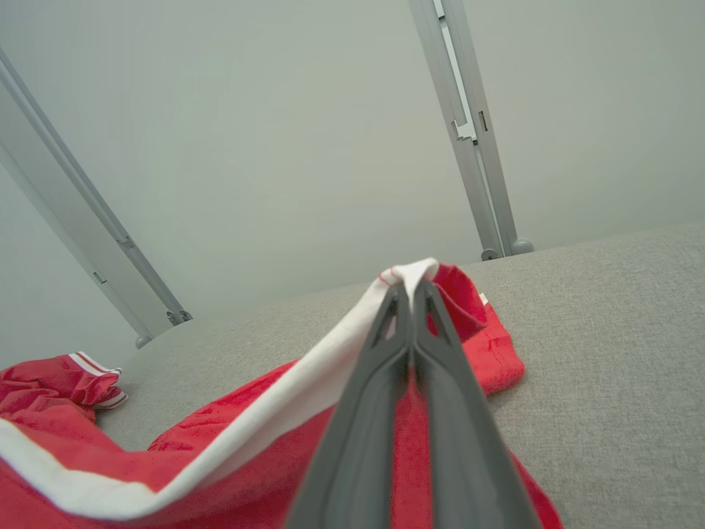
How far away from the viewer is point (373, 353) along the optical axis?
78 millimetres

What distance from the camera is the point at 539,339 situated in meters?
0.278

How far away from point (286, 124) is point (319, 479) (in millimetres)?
774

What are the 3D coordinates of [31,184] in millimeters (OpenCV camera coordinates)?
(-793, -198, 957)

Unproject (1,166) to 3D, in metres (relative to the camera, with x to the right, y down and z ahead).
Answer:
(-0.834, -0.233, 0.914)

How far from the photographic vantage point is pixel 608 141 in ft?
1.799

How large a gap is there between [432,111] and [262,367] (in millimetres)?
507

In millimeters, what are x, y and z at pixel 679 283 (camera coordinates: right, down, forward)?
(271, 16, 264)

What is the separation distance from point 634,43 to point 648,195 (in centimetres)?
24.7

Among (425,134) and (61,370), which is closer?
(61,370)

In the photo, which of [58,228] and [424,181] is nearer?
[424,181]

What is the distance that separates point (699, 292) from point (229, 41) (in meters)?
0.820

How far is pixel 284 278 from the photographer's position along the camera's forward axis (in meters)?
0.974

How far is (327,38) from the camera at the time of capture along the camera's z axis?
2.094 ft

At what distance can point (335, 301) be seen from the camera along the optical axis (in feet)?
1.636

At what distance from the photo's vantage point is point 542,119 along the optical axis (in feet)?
1.880

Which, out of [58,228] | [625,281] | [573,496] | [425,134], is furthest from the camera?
[58,228]

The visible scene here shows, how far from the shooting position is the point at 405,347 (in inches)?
3.13

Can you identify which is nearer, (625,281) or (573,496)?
(573,496)

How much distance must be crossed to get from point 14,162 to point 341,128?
0.822 m

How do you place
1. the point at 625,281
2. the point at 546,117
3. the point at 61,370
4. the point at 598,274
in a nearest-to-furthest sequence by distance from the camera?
the point at 625,281, the point at 598,274, the point at 61,370, the point at 546,117

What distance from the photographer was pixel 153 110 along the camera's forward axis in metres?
0.850

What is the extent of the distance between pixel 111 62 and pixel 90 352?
70.2 centimetres
